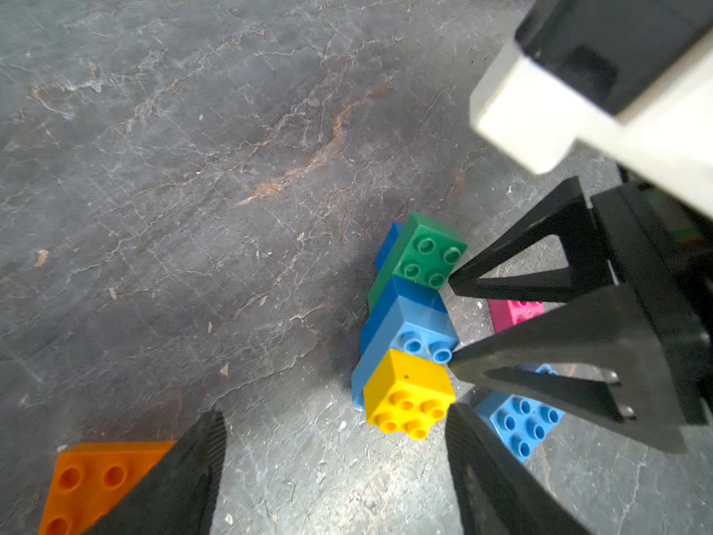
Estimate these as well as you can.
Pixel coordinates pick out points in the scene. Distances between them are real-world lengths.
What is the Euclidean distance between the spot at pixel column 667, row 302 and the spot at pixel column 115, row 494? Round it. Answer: ~21 cm
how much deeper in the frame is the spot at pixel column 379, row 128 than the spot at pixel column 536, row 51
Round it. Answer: ~17 cm
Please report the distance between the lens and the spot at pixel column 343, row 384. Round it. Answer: ~19 cm
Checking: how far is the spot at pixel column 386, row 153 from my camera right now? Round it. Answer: ~25 cm
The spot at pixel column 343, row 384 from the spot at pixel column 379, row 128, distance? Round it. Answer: ~19 cm
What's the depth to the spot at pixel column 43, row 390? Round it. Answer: ~13 cm
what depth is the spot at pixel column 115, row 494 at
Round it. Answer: ~12 cm
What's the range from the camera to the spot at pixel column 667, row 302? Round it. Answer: ~10 cm
